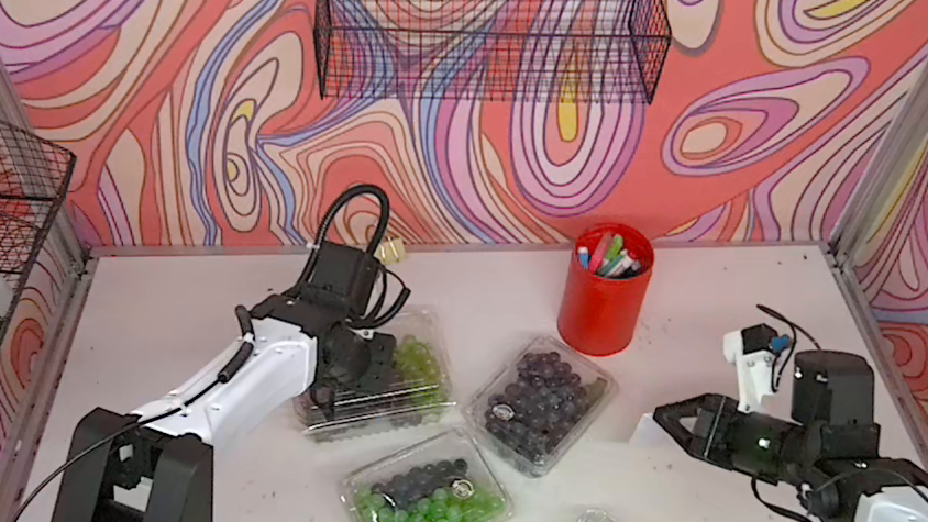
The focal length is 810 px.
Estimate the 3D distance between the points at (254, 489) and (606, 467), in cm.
43.0
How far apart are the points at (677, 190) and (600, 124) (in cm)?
17.3
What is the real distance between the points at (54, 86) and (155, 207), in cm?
22.7
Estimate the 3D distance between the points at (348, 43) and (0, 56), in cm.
43.3
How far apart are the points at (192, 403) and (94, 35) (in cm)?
64.2
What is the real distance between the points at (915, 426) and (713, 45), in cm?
57.6
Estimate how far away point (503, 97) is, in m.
1.10
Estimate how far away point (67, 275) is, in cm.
124.8
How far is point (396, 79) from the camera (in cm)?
105.8
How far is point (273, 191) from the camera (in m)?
1.19
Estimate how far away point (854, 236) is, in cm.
122.5
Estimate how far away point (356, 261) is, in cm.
78.0
